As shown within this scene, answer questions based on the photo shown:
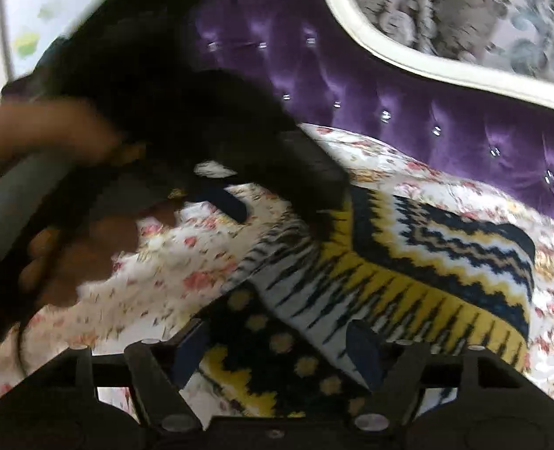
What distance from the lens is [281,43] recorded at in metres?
0.529

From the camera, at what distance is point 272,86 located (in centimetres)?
56.9

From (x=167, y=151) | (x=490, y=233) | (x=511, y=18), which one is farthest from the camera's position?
(x=511, y=18)

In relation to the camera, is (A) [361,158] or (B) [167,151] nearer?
(B) [167,151]

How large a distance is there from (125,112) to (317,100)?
0.505 metres

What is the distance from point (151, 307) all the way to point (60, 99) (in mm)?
180

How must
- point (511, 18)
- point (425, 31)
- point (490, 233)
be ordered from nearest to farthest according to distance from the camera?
point (490, 233), point (511, 18), point (425, 31)

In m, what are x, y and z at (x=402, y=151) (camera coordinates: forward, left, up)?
(0.495, -0.200, 0.120)

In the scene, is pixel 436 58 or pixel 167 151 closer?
pixel 167 151

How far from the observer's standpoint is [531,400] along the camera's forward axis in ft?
0.156

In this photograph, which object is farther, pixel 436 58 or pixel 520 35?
pixel 436 58

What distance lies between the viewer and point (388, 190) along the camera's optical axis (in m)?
0.355

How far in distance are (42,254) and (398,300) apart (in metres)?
0.176

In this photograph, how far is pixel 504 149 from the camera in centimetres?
37.9

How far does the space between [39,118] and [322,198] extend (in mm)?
116

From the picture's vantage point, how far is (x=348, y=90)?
0.514 meters

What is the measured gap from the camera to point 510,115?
363 millimetres

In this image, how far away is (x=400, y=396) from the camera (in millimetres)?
61

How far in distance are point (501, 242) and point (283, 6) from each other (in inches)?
20.43

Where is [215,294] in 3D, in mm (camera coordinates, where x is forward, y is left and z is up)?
(232, 44, -50)

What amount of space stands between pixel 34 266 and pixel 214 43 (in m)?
0.594

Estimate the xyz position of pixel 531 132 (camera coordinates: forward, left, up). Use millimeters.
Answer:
(345, -352, 137)

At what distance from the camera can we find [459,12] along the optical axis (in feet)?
1.233
